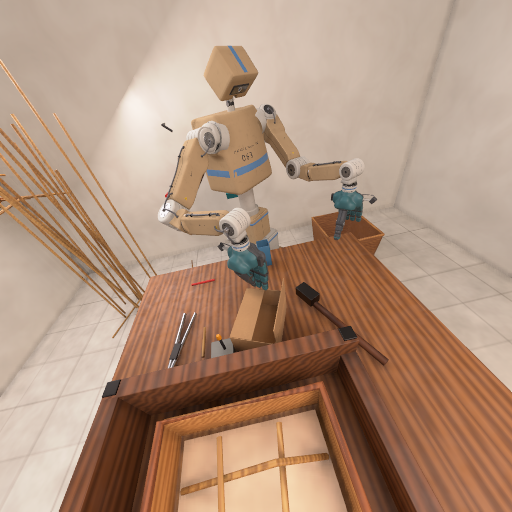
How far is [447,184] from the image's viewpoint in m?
1.90

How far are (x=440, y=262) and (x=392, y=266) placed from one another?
1.314 feet

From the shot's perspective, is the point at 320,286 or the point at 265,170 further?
the point at 265,170

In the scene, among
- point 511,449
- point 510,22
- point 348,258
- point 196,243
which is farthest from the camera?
point 196,243

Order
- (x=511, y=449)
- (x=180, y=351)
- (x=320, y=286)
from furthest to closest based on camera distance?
(x=320, y=286), (x=180, y=351), (x=511, y=449)

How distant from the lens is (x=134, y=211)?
7.071 ft

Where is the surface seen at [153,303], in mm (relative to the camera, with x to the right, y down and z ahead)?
(-503, 233, 988)

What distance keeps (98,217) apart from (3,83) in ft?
3.58

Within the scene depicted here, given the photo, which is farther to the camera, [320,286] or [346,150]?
[346,150]

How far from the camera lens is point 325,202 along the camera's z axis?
243.9 cm

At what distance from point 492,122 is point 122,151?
2.96m

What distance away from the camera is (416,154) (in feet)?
7.02

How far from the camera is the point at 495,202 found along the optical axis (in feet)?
5.15

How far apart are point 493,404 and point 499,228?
178.0cm

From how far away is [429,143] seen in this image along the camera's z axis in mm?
1977

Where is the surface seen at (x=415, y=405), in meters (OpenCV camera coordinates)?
(0.431, 0.404, 0.544)

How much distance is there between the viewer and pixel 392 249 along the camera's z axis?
202.7cm

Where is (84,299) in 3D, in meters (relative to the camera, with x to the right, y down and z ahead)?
(-1.866, 0.473, 2.188)

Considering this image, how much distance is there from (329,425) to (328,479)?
4.04 inches

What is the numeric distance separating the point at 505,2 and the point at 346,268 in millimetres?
2081

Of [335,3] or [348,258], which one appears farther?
[335,3]

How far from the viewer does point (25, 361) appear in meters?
1.69

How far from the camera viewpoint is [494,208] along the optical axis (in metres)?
1.58
